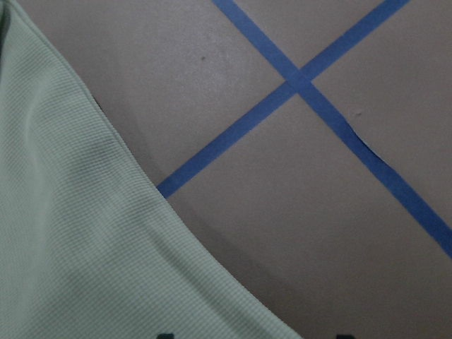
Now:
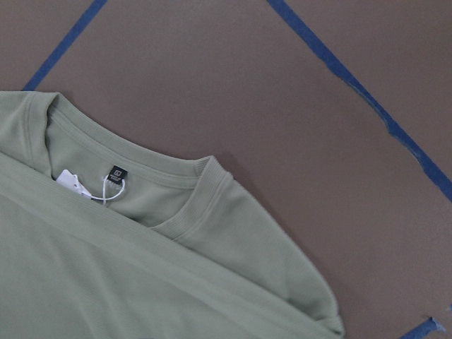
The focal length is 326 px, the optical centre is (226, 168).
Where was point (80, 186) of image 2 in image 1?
out of view
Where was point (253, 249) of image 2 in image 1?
out of view
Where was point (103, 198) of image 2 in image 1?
out of view
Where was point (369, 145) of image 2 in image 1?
out of view
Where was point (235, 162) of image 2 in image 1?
out of view
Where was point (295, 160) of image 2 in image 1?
out of view
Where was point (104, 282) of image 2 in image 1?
out of view
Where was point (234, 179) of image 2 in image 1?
out of view
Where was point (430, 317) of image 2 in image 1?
out of view
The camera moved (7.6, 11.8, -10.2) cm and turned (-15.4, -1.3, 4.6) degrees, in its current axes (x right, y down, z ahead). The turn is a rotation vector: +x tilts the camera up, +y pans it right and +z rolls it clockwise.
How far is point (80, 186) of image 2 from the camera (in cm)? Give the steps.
Match in image 1: out of view, so can't triangulate
Depth by eye ≈ 31.7 cm
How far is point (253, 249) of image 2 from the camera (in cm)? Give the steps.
Match in image 1: out of view, so can't triangulate
Depth by eye ≈ 28.9 cm
